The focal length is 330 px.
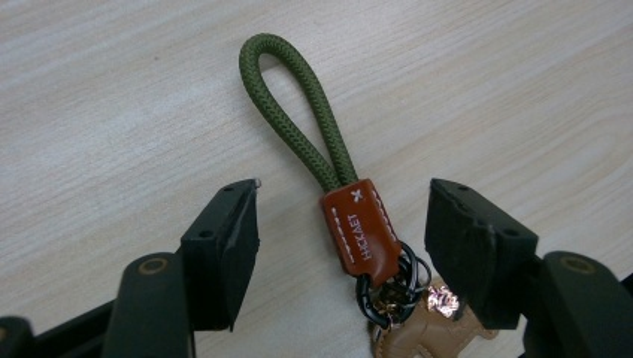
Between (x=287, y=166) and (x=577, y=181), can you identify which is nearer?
(x=287, y=166)

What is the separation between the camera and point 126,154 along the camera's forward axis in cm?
11.9

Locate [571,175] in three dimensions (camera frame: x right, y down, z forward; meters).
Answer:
(0.124, -0.002, 0.157)

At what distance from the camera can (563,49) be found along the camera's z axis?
15.8cm

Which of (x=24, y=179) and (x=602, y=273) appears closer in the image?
(x=602, y=273)

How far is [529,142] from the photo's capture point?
0.502 ft

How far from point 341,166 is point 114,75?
9.1cm

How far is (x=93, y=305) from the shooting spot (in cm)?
11.5

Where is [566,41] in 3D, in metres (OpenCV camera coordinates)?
(0.123, -0.068, 0.159)

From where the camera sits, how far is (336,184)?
12.5cm

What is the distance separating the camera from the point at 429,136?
0.143 metres

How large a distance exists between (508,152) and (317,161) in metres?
0.094

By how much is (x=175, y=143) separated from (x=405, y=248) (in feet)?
0.320

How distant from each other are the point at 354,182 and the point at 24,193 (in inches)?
4.60

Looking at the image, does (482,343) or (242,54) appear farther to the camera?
(482,343)

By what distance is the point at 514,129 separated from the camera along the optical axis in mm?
151

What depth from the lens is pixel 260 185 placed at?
0.127 metres

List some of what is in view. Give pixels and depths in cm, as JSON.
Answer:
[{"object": "tan leather charm", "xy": [426, 331], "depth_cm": 13.1}]
